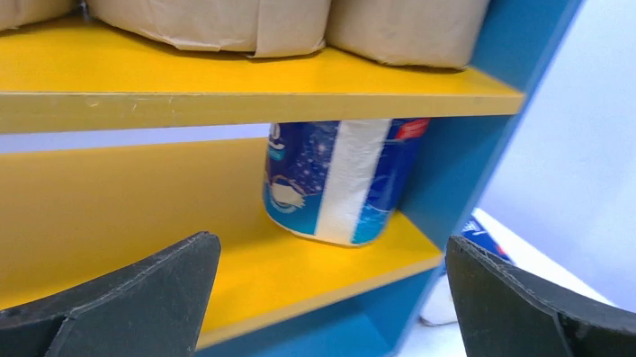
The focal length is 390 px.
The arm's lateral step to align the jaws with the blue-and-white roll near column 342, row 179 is 3 mm to the right.
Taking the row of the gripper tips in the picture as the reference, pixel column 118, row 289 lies below it.
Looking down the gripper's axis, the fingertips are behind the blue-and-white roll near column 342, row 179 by 85 mm.
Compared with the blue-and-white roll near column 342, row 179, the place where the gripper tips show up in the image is lower.
